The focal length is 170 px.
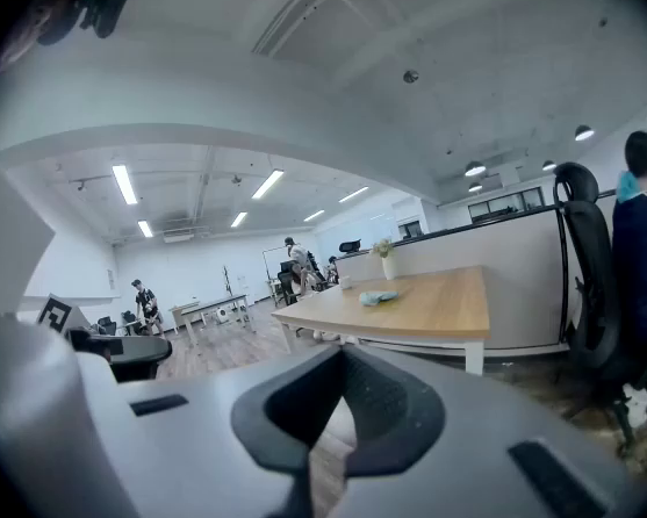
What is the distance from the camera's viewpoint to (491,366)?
843mm

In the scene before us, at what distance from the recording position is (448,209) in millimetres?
5290

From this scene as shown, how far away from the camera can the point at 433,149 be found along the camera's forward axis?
3.591m

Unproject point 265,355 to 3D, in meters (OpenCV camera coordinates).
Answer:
(-0.768, 1.245, 2.060)

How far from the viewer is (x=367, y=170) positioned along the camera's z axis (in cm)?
234.5

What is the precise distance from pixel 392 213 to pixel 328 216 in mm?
2185

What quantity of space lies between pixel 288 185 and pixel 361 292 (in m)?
4.347

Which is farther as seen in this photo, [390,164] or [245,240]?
[245,240]

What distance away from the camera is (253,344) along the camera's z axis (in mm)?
2518

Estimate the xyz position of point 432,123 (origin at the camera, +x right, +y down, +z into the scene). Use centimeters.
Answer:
(232.9, -301.7, 281.4)

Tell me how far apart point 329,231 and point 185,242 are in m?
4.684

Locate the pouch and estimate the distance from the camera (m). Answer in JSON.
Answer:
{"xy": [379, 297], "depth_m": 0.780}

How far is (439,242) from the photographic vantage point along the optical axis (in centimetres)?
99.4

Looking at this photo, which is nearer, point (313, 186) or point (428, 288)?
point (428, 288)

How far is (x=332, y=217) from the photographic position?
5981 mm

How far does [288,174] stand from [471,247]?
14.124ft

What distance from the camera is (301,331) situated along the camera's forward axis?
2451 millimetres
